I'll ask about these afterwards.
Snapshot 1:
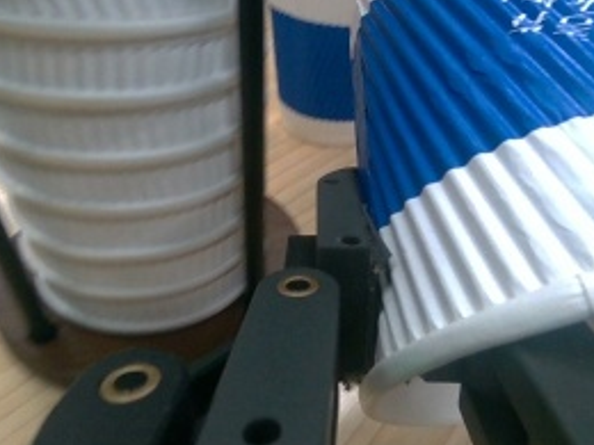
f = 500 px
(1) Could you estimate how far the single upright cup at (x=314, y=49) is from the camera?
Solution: approximately 24.0 cm
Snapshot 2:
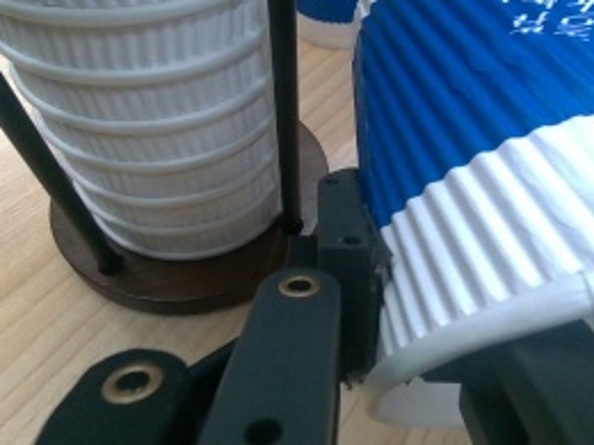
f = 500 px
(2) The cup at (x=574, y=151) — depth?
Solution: approximately 6.6 cm
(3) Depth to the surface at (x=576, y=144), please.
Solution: approximately 6.6 cm
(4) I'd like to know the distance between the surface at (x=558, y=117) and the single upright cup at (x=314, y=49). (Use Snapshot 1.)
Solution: approximately 18.6 cm
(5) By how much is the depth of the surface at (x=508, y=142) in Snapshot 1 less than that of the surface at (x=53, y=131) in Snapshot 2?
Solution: 7.0 cm
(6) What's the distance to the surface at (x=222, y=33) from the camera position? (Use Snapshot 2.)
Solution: approximately 11.9 cm
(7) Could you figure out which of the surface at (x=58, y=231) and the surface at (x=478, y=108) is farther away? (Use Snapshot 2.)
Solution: the surface at (x=58, y=231)
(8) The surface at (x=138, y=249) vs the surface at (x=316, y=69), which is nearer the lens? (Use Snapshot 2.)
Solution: the surface at (x=138, y=249)
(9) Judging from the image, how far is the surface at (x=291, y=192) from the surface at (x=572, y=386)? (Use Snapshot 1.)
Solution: approximately 19.2 cm
